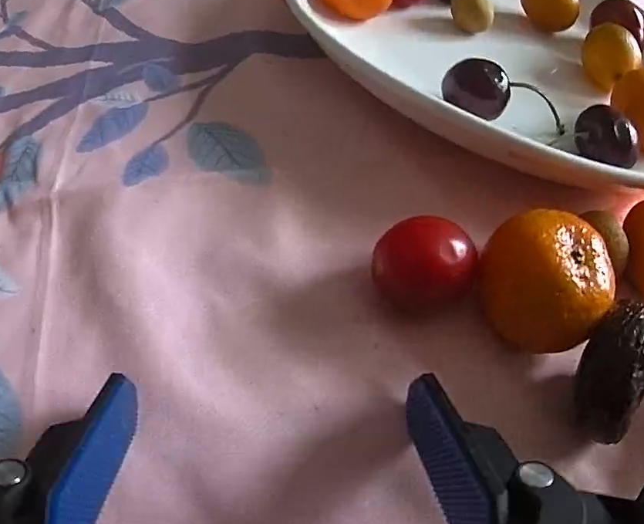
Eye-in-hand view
(1) How long would a straight line from the pink patterned tablecloth at 39,230 to the loose fruit group at 548,276 be? Roughly is fine.
Solution: About 0.17 metres
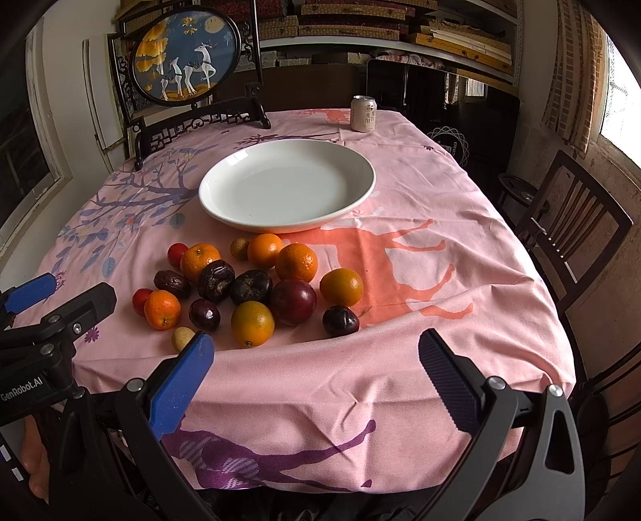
(2) How long would a straight line from point 458,332 to point 220,263 be? Roughly is fine.
Solution: About 0.23 metres
